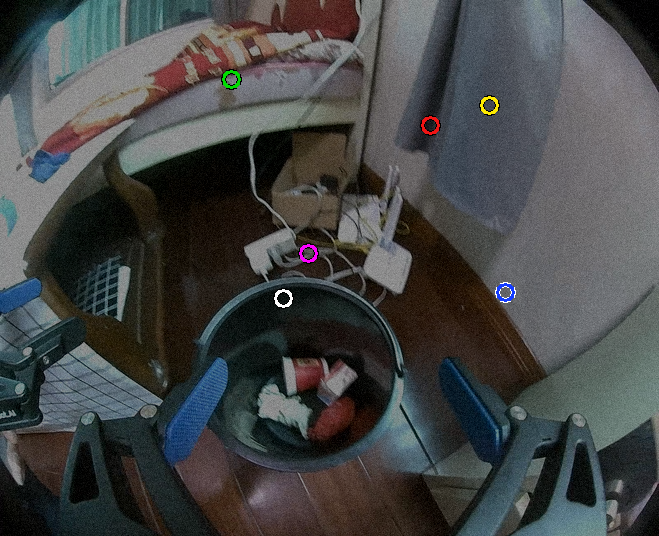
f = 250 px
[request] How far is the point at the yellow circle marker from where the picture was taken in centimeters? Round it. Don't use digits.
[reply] twenty-four centimetres
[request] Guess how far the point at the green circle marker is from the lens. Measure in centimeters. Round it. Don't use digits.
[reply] forty-seven centimetres
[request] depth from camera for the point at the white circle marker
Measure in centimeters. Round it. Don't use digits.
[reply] thirty-five centimetres
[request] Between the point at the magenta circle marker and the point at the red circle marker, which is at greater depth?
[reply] the point at the magenta circle marker
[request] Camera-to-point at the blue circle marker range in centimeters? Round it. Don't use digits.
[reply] fifty-one centimetres
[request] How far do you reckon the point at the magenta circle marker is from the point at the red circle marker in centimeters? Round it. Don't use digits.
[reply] forty-five centimetres
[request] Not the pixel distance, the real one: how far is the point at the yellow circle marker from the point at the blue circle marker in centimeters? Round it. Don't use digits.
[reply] forty-four centimetres
